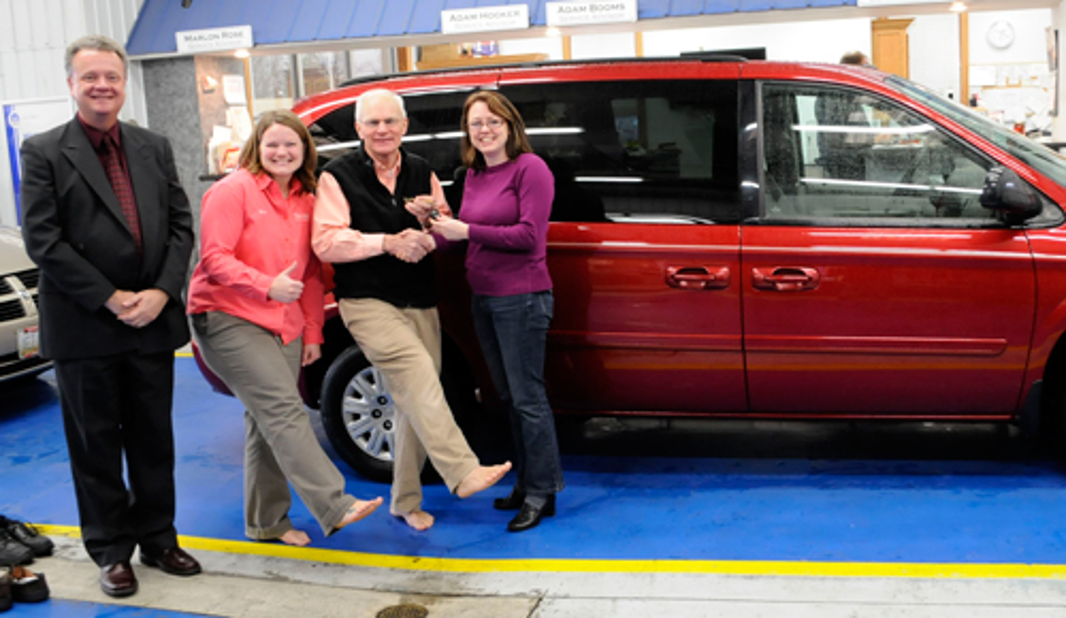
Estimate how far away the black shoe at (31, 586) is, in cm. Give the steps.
Edge pixels: (10, 586), (48, 587)
Physical size parallel to the image plane ≈ 12.8 cm
Size in the image = √((48 - 10)² + (587 - 586)²) = 38 px
Focal length ≈ 1020 px
Distance = focal length · physical size / size in the image = 1020 · 12.8 / 38 = 343.6 cm
